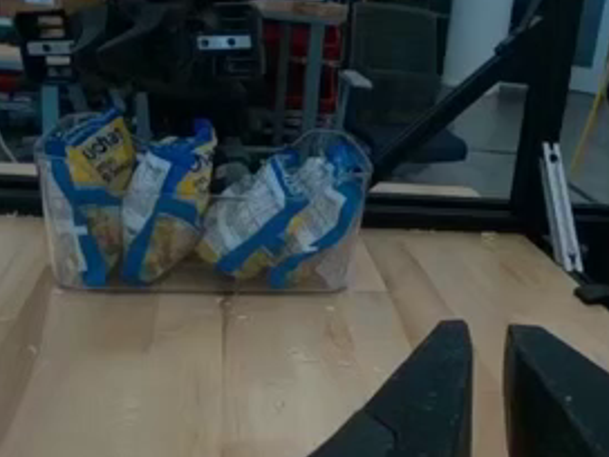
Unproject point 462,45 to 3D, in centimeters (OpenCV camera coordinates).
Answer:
(106.6, -123.1, 479.3)

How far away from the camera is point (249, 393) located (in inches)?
18.32

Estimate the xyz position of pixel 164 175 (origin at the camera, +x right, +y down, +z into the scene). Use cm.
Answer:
(-10.0, -3.9, 56.1)

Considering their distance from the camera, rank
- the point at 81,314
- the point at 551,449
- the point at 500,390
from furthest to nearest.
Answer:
the point at 81,314, the point at 500,390, the point at 551,449

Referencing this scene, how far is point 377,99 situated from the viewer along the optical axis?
3.53m

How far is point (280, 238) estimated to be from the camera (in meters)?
0.59

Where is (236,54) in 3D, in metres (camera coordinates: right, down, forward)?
(-0.049, -0.132, 0.570)

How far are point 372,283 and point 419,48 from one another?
3.12 metres

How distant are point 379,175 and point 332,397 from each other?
38.3cm

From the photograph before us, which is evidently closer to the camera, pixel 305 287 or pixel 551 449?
pixel 551 449

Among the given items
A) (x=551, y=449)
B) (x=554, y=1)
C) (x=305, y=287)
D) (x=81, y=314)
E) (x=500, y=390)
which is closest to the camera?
(x=551, y=449)

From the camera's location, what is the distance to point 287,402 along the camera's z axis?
0.46m

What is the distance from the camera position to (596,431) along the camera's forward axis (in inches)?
2.63

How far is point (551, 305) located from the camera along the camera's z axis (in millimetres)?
622

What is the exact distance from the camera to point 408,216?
0.80 meters

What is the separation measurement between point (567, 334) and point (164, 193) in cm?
33.6

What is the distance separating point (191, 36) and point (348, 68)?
303.0 cm

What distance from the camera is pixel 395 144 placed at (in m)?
0.79

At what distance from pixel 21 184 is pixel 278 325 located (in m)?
0.36

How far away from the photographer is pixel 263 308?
58.2 cm

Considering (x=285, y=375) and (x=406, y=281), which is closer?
(x=285, y=375)

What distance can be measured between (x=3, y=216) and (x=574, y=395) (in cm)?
73.0
